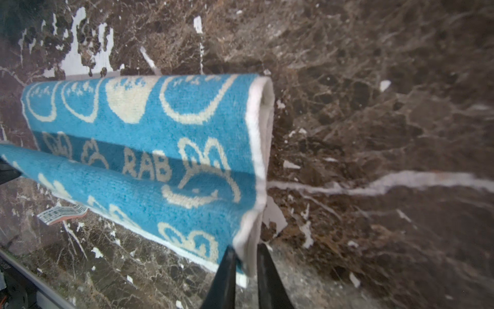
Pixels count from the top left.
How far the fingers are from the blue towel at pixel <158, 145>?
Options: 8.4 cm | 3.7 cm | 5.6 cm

8.4 cm

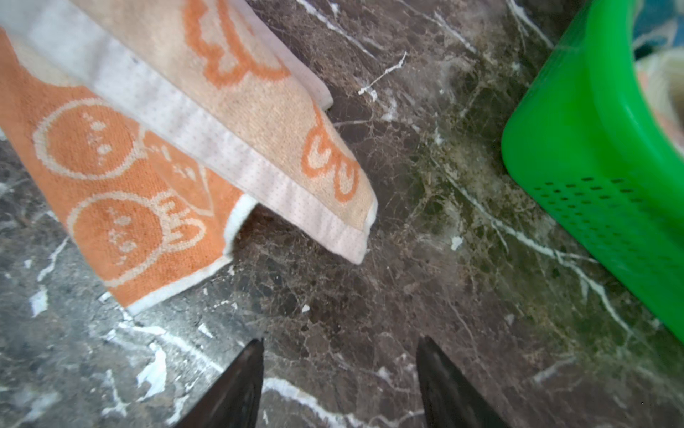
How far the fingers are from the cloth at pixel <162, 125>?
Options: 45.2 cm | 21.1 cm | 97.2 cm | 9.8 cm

9.8 cm

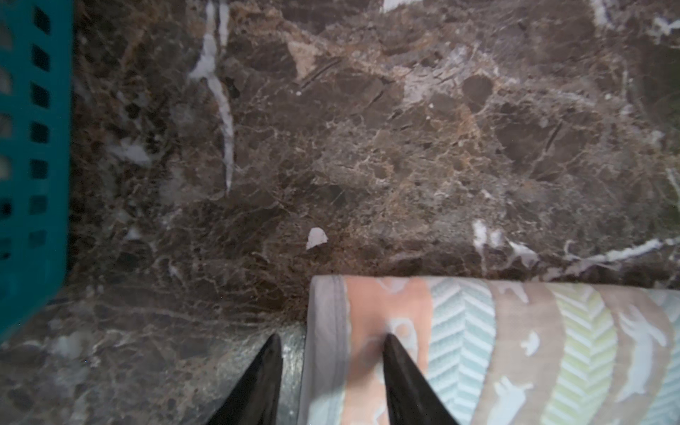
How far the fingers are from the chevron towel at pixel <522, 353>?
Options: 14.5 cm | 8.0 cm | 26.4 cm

8.0 cm

